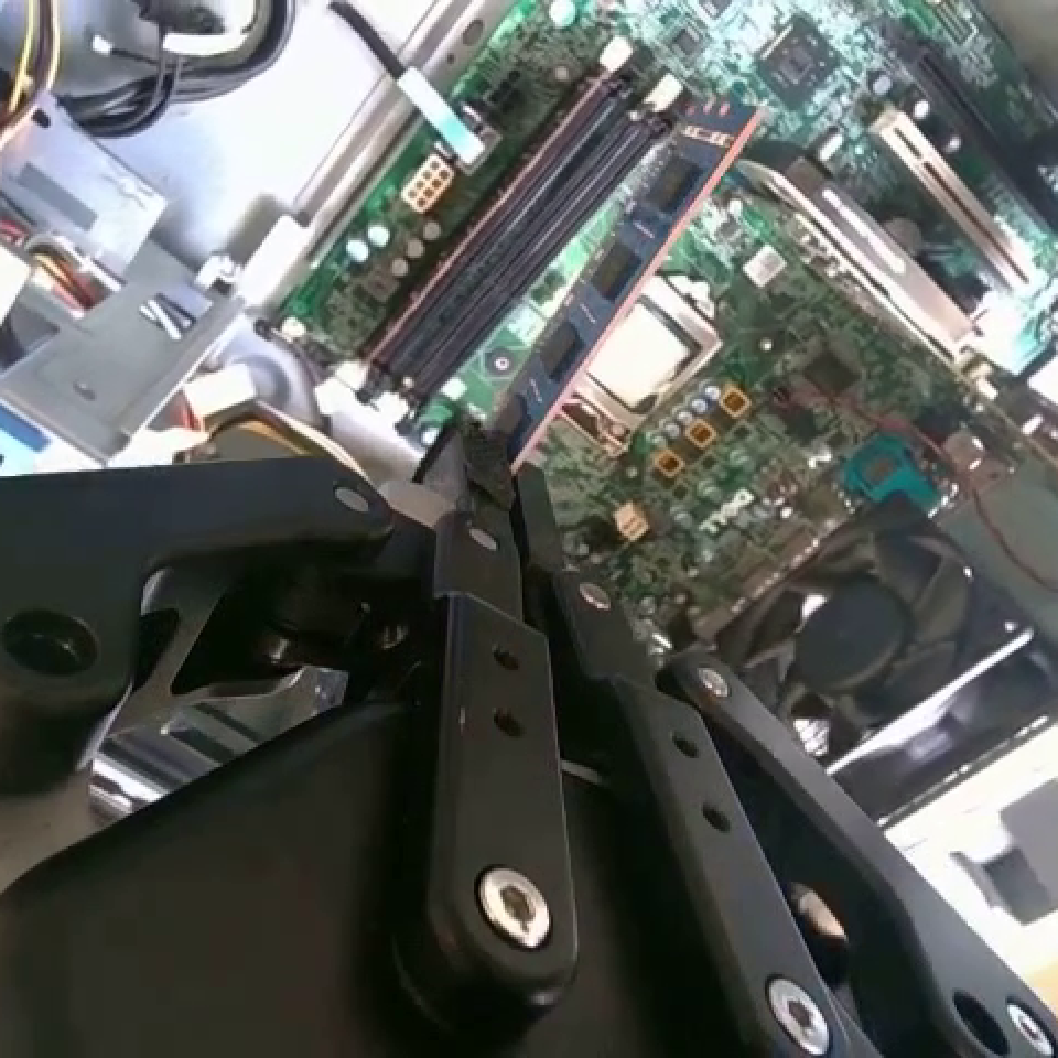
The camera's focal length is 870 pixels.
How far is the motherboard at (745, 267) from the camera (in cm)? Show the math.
Real span ≈ 25.1 cm
Endpoints: (485, 50), (991, 473)
Span in pixels = sqrt((991 - 485)^2 + (473 - 50)^2) = 660 px
Depth = focal length * real span / span in pixels = 870 * 25.1 / 660 = 33.1 cm
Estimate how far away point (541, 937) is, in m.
0.062
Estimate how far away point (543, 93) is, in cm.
30.5
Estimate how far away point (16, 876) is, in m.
0.062
